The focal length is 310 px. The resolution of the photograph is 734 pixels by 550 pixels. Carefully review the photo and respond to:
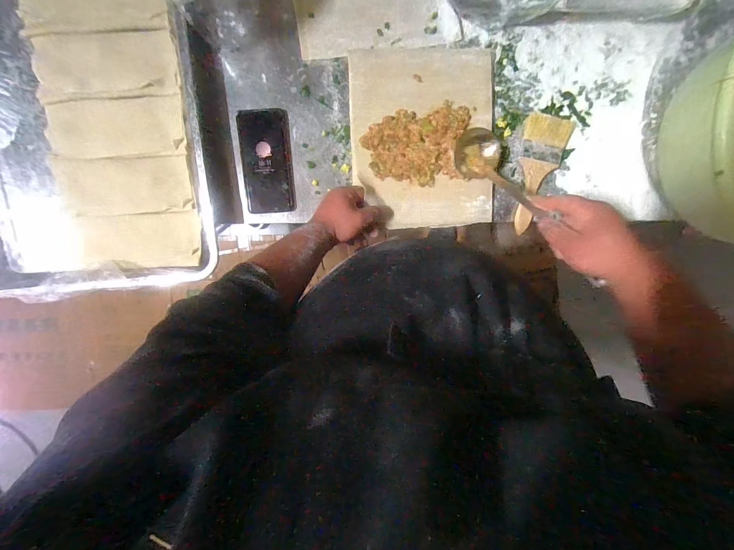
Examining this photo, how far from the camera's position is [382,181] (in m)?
0.521

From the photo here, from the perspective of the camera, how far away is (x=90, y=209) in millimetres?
512

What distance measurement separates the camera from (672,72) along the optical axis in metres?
0.529

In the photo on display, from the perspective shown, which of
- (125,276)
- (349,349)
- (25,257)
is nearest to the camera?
(349,349)

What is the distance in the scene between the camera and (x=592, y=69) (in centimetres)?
52.0

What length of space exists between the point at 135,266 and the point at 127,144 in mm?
198

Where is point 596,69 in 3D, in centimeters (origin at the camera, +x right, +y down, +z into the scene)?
(38.0, -34.1, 51.9)

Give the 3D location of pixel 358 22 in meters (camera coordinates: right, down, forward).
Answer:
(-0.014, -0.404, 0.501)

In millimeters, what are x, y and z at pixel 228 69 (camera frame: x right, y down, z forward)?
(-219, -327, 497)

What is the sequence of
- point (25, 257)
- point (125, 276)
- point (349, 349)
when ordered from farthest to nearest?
point (25, 257), point (125, 276), point (349, 349)

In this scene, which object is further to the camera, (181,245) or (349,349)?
(181,245)

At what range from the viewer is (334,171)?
0.532m

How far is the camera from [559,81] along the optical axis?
0.522m

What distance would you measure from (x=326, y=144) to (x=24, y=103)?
1.563ft

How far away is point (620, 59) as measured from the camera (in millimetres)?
516

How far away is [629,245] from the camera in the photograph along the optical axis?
1.183 ft

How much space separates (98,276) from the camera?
0.493 metres

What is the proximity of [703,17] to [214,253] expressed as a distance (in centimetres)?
89.4

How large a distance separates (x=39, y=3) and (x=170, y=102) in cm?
23.1

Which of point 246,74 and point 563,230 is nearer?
point 563,230

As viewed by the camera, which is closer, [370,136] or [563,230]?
[563,230]

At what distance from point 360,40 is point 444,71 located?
146 millimetres

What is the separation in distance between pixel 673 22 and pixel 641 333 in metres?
0.534
